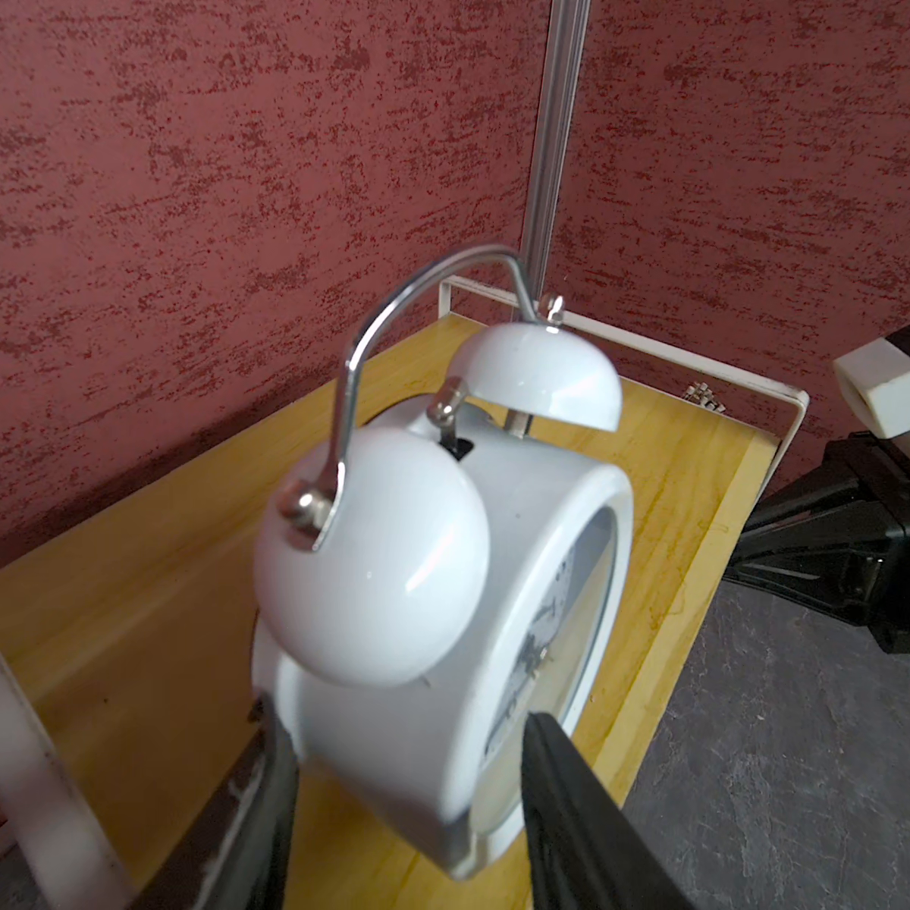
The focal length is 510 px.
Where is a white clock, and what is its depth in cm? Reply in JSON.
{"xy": [445, 541], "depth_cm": 6.6}
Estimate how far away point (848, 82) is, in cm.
50.1
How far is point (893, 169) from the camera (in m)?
0.508
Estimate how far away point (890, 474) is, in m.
0.264
